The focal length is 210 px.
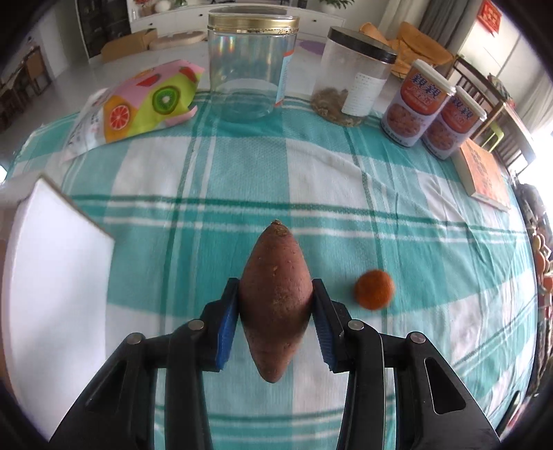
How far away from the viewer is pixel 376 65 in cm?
15.5

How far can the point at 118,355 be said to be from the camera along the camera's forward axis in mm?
52

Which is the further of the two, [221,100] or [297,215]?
[221,100]

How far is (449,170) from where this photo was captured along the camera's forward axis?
0.247 metres

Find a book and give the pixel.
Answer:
(482, 177)

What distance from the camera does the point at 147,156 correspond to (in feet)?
0.598

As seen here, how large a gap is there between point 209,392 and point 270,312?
0.092 meters

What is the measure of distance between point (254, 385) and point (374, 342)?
103 mm

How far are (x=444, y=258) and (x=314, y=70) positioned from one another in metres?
0.351

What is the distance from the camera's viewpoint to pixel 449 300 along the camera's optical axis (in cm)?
16.2

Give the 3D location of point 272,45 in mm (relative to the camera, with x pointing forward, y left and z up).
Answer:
(141, 1, 167)

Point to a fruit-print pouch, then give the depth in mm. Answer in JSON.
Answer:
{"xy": [145, 102], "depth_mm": 169}

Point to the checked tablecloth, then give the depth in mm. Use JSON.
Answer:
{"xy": [242, 180], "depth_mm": 183}

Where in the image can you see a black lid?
(363, 44)

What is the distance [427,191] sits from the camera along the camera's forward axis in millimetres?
215

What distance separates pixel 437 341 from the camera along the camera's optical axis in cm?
14.4

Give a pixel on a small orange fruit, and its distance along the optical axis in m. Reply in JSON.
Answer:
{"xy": [374, 289], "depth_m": 0.137}

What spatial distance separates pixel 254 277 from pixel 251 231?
2.72 inches

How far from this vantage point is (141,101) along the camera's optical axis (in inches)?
6.60

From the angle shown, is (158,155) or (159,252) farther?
(158,155)

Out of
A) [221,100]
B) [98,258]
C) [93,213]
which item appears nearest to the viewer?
[98,258]

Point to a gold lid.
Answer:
[253, 24]

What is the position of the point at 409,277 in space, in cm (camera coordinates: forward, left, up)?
(16.7, -12.7, -4.5)
